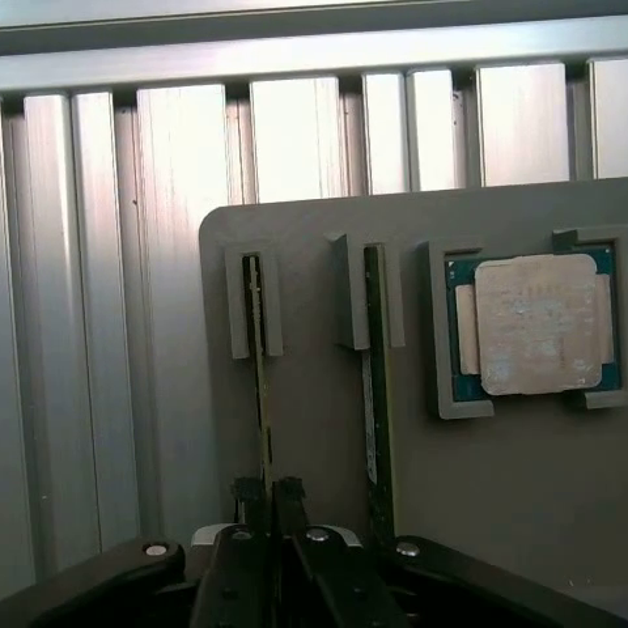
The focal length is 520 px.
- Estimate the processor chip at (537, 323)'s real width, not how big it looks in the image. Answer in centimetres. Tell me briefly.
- The true width of the processor chip at (537, 323) is 4.0 centimetres.
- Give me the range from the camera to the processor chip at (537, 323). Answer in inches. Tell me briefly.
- From the lens, the processor chip at (537, 323) is about 6.3 inches away.
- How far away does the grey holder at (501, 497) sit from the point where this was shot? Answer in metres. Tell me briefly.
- Along the camera's viewing axis, the grey holder at (501, 497) is 0.175 metres out.
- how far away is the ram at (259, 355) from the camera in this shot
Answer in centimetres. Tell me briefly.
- The camera sees the ram at (259, 355) at a depth of 15.0 centimetres.
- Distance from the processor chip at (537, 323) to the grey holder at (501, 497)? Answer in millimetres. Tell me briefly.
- From the grey holder at (501, 497) to the processor chip at (537, 323) it is 62 millimetres.
